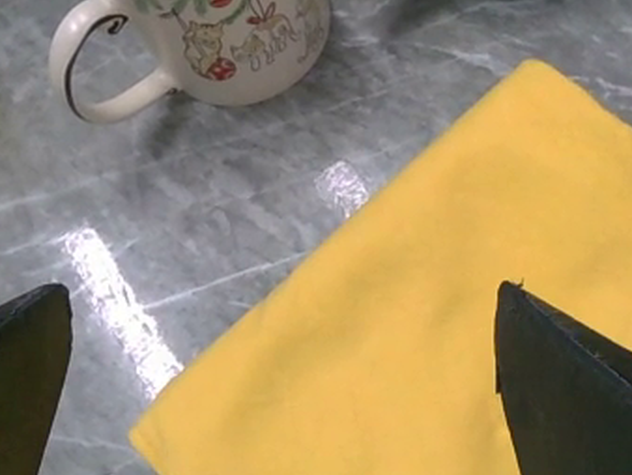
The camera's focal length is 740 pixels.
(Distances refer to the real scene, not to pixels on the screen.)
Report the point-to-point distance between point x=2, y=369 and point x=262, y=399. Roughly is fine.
about 21 centimeters

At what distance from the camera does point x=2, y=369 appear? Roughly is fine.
about 12 centimeters

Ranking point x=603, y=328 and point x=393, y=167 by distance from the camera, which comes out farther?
point x=393, y=167

